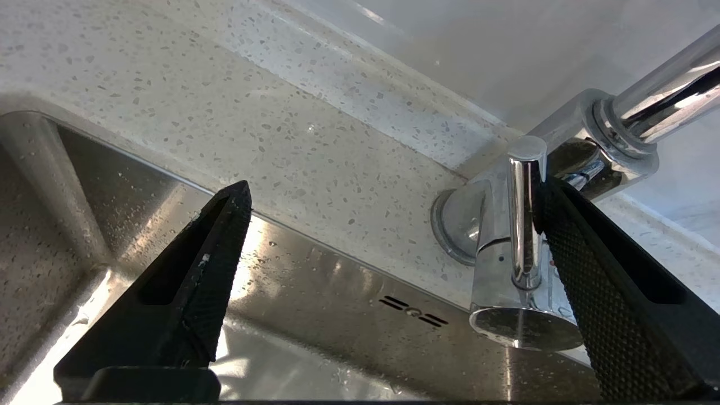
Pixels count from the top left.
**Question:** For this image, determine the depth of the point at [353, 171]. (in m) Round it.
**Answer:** 0.21 m

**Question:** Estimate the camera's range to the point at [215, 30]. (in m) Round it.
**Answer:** 0.21 m

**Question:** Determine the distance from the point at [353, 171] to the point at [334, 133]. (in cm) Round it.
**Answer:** 3 cm

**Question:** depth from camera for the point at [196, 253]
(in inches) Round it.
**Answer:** 3 in

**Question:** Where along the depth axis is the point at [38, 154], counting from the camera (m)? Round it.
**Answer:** 0.18 m

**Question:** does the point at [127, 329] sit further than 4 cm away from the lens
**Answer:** yes

